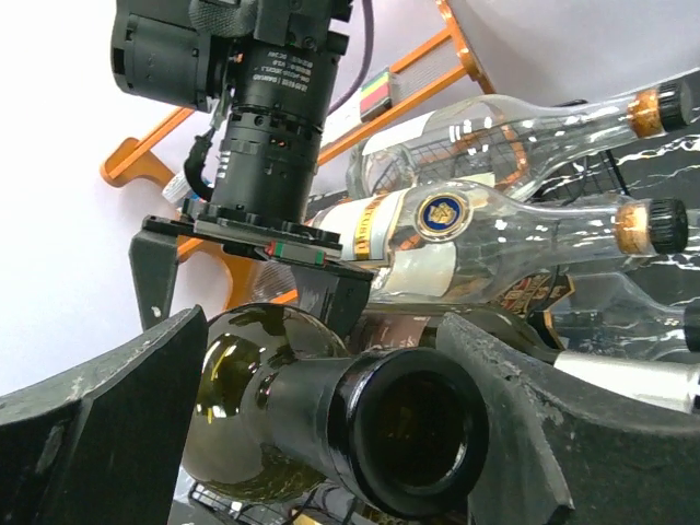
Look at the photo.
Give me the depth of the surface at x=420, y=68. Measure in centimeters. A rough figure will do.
56 cm

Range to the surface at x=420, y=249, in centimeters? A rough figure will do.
30 cm

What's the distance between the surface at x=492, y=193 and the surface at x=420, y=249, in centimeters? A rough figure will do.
6 cm

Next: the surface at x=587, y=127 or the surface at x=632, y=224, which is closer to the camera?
the surface at x=632, y=224

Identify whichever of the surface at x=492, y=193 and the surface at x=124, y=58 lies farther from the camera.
the surface at x=492, y=193

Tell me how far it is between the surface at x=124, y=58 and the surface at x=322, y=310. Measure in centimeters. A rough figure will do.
17 cm

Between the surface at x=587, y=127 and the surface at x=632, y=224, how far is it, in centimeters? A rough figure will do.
10 cm

